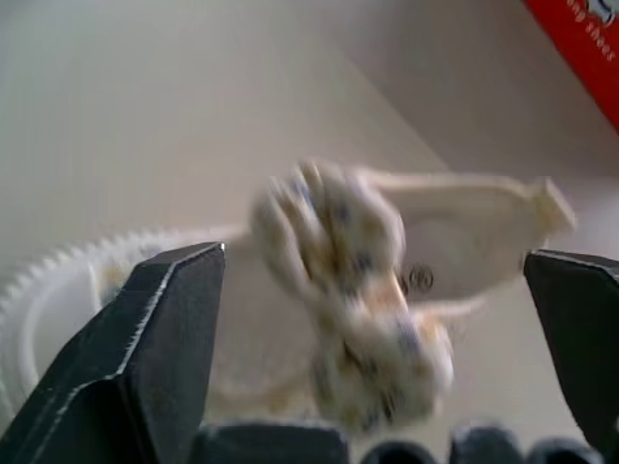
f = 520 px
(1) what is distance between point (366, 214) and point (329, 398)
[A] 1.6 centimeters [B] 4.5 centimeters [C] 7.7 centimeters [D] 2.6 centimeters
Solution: B
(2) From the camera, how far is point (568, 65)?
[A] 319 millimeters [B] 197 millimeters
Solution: A
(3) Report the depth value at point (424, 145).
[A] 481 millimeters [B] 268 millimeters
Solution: B
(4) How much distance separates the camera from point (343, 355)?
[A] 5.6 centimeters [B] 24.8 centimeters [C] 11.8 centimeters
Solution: C
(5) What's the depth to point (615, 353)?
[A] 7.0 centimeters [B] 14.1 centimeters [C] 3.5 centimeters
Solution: A
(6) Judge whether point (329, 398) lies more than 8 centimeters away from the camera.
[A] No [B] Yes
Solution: B
